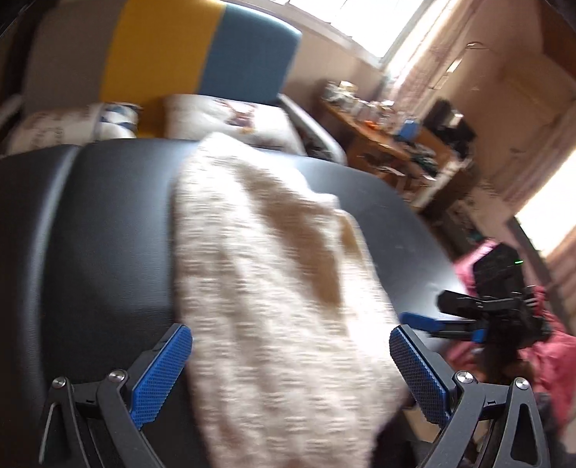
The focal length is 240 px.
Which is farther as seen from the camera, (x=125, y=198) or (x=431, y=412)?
(x=125, y=198)

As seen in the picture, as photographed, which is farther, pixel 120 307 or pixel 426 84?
pixel 426 84

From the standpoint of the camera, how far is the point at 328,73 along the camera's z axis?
1.18 meters

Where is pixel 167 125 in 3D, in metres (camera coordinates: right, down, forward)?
(-0.378, -0.352, 0.634)

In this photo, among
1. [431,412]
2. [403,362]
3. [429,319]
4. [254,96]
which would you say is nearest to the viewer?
[431,412]

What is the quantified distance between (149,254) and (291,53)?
1009 mm

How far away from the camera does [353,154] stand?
1.16m

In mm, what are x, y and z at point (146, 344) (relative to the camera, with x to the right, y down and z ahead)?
(-125, 94, 166)

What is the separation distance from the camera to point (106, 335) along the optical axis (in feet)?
0.49

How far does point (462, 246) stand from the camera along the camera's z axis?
6.670ft

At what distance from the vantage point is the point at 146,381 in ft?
0.20

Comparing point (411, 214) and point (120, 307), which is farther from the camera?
point (411, 214)

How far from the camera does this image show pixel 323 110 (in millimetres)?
1367

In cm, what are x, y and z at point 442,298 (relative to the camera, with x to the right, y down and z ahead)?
(12.1, 4.8, 15.3)

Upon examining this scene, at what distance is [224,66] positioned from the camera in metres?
0.72

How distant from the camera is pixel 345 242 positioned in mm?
357

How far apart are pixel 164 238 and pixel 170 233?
0.035 feet

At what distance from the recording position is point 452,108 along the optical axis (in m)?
1.66

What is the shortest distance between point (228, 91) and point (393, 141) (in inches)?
42.75

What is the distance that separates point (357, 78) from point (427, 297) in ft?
4.73

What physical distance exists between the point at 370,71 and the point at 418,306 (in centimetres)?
154.0

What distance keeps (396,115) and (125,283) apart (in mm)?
1624

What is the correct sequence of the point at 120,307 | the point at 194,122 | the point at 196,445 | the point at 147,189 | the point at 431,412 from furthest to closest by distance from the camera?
the point at 194,122, the point at 147,189, the point at 120,307, the point at 196,445, the point at 431,412
